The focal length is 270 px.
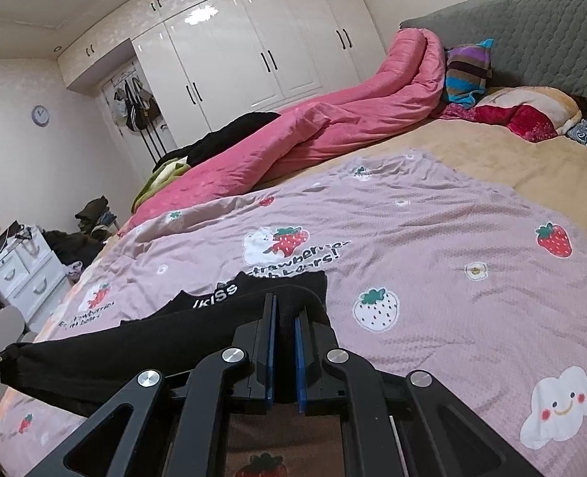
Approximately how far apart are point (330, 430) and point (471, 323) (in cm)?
19.1

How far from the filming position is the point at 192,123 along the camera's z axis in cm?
242.1

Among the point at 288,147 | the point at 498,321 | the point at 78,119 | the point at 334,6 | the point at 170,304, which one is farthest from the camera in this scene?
the point at 78,119

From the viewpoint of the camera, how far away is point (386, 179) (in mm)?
636

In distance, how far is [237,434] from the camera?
0.732 ft

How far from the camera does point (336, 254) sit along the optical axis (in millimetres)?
454

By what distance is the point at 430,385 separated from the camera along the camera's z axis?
61 mm

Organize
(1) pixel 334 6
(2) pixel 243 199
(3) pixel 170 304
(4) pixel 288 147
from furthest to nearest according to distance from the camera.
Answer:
(1) pixel 334 6, (4) pixel 288 147, (2) pixel 243 199, (3) pixel 170 304

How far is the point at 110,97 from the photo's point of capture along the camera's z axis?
2.516 meters

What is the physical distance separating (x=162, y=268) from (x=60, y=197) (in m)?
2.188

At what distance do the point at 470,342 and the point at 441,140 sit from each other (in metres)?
0.784

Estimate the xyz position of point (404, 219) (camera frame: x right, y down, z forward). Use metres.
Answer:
(0.197, -0.033, 0.451)

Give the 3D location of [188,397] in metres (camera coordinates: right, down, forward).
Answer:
(-0.027, 0.041, 0.058)

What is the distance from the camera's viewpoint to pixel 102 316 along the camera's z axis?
536 mm

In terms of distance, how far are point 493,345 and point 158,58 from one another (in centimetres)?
305.5

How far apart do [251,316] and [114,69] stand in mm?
3738

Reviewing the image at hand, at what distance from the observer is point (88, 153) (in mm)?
2297

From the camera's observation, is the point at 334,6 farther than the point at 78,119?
No

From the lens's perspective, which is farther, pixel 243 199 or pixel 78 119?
pixel 78 119

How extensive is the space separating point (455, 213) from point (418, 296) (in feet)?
0.585

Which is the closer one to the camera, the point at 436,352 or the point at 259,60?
the point at 436,352

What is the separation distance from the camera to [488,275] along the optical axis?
0.945ft

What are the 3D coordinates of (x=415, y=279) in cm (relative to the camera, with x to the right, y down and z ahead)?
(16.7, 5.7, 34.1)
